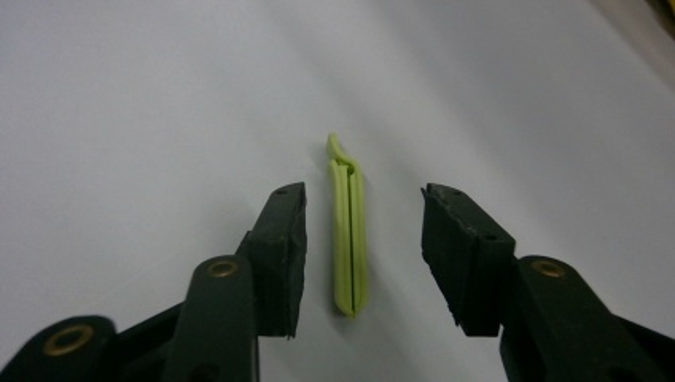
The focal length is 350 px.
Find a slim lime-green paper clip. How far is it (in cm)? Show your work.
Pixel: (351, 258)
Edges: (344, 152), (353, 318)
Size in pixels = sqrt((353 - 344)^2 + (318 - 152)^2) = 166 px
Physical size ≈ 6.1 cm
Distance = focal length * physical size / size in pixels = 350 * 6.1 / 166 = 12.9 cm
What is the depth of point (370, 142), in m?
0.147
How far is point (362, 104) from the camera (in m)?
0.151
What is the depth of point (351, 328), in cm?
12.6
